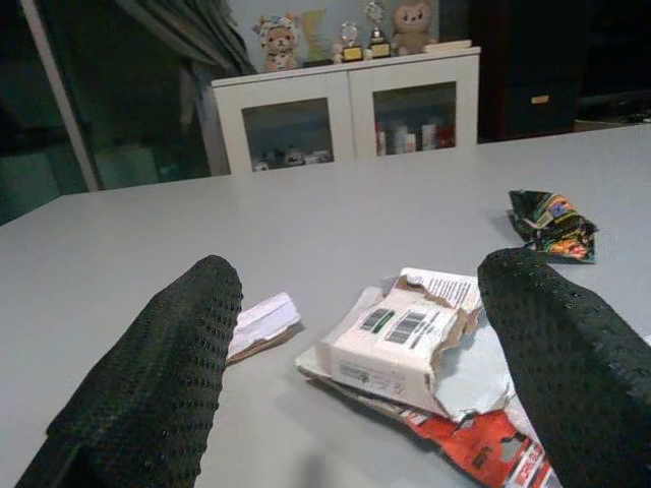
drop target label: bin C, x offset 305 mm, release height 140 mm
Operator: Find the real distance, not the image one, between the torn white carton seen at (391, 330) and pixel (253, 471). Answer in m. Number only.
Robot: 0.100
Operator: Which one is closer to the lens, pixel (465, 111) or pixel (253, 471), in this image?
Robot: pixel (253, 471)
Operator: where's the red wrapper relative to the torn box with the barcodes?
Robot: The red wrapper is partly under the torn box, sticking out at its front right.
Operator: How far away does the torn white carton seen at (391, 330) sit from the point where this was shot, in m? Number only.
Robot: 0.233
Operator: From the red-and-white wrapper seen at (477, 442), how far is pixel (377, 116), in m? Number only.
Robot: 1.095
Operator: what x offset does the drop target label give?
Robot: 305 mm
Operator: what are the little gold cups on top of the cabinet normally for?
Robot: They are trophies, normally given as awards for winning or achieving something.
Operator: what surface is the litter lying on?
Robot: a plain light grey tabletop
